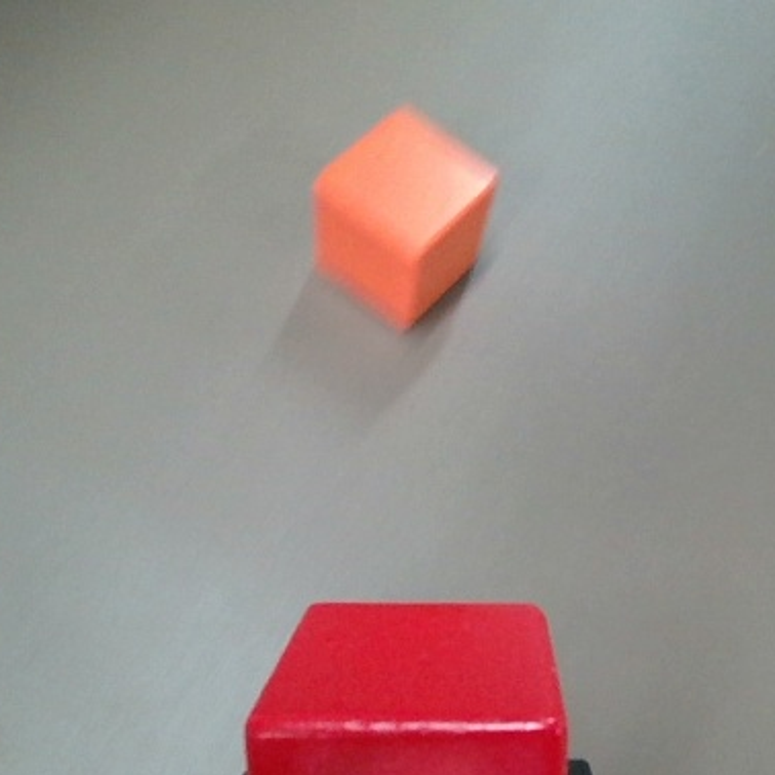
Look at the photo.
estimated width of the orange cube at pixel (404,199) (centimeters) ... 7
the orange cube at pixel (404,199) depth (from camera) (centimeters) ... 29
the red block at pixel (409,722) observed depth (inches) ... 5
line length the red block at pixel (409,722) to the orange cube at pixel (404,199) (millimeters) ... 220
